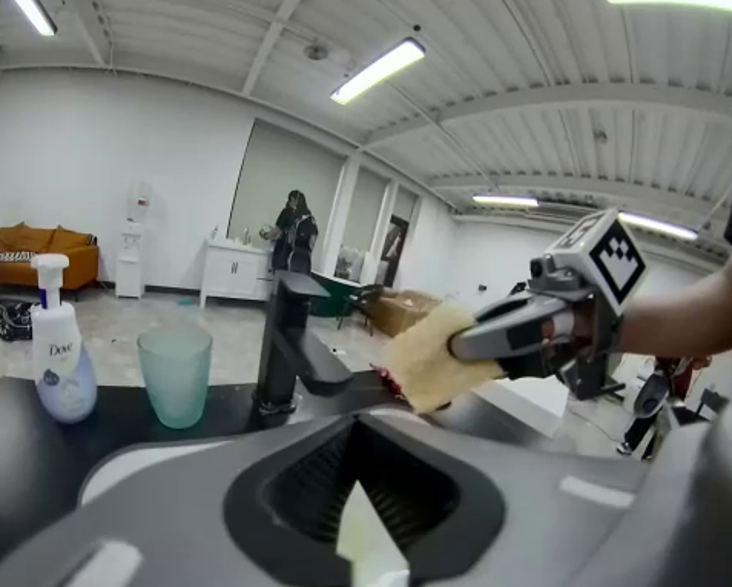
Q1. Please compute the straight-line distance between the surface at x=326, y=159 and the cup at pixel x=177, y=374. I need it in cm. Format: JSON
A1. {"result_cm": 405.4}

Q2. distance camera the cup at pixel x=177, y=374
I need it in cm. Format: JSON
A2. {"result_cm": 17.2}

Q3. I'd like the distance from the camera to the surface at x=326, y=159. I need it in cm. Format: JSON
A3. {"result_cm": 348.4}

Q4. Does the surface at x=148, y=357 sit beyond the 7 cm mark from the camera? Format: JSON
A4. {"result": true}

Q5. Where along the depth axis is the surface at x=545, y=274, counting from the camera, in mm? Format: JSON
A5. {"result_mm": 192}

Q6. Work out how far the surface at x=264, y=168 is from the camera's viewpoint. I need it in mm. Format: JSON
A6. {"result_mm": 2962}

